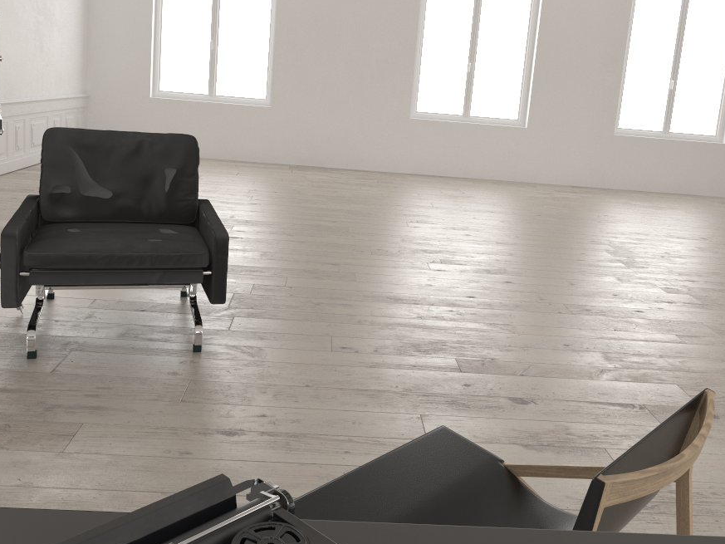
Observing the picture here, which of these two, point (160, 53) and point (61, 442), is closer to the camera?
point (61, 442)

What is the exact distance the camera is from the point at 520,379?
11.7 ft

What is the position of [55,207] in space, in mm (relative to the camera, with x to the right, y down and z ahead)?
(-1602, -339, 3841)

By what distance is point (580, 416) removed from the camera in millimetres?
3220

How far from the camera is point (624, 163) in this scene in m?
11.1

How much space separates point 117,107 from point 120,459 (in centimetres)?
890

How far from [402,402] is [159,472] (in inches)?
43.0

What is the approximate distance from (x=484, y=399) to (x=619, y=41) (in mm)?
8901

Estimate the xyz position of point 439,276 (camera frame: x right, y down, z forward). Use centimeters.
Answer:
(56, 3, 530)

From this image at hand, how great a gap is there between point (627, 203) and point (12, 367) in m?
8.34

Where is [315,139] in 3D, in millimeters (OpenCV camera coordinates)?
(-703, -1956, 10770)

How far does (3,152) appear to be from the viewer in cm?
791

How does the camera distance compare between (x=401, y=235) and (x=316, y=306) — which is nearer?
(x=316, y=306)

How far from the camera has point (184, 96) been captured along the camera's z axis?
10.7 meters

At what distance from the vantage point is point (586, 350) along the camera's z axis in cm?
404

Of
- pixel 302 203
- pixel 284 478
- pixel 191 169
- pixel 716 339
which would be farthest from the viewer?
pixel 302 203

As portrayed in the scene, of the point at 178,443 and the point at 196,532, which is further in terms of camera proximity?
the point at 178,443

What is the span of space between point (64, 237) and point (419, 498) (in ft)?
7.60

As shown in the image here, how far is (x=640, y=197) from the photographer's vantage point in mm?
10442

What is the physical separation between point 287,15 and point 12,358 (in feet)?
26.4

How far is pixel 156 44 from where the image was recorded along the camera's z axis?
34.3 feet

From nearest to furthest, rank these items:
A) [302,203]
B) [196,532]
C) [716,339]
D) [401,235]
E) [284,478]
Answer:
[196,532] → [284,478] → [716,339] → [401,235] → [302,203]

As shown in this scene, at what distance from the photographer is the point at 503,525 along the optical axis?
176 centimetres
